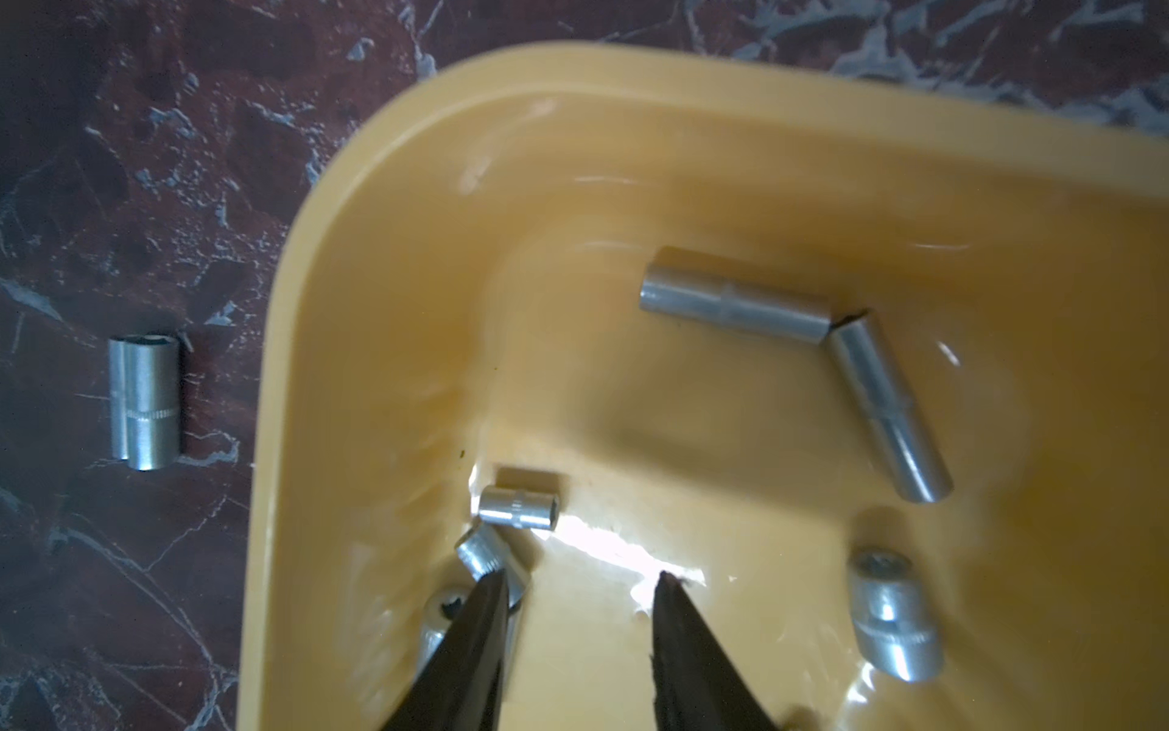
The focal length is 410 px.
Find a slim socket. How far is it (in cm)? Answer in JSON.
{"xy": [696, 295], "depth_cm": 10.4}
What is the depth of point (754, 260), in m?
0.108
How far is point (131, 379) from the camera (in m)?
0.152
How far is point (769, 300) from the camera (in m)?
0.101
